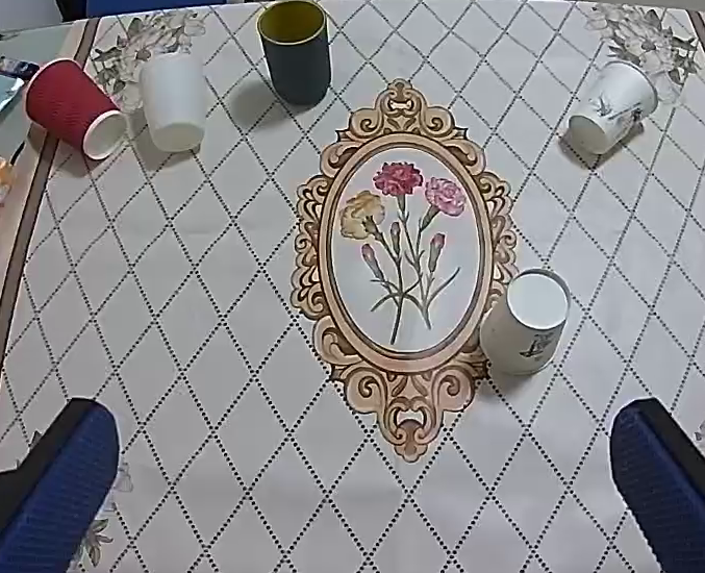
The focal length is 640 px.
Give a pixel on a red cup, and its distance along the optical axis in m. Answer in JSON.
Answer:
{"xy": [75, 108], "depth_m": 0.677}

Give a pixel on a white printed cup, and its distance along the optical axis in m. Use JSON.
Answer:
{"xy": [525, 322], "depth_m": 0.509}

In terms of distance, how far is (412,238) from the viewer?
0.652m

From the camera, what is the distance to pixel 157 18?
2.698 ft

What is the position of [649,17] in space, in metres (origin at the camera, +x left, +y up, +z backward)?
(-0.422, 0.373, -0.778)

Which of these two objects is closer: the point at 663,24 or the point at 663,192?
the point at 663,192

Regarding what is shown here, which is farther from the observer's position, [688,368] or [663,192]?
[663,192]

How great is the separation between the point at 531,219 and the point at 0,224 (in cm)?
61.7

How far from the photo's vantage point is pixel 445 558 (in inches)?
20.49

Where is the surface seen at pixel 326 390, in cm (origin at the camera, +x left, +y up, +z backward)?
(2.4, -9.7, -59.1)

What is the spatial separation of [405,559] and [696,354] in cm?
34.6

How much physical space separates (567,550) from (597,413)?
133 mm

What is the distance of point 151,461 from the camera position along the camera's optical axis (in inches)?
22.31

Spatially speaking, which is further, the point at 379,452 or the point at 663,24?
the point at 663,24

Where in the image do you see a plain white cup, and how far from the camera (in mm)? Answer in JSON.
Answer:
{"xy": [171, 103], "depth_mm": 684}

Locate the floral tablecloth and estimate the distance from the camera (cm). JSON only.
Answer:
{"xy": [252, 450], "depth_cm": 56.8}

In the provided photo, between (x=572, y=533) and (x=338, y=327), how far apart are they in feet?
0.964

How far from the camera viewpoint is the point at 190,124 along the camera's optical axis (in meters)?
0.687

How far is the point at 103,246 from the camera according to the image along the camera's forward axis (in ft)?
2.194

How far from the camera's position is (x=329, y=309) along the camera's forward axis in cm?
62.4

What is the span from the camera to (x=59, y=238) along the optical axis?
67.7 cm
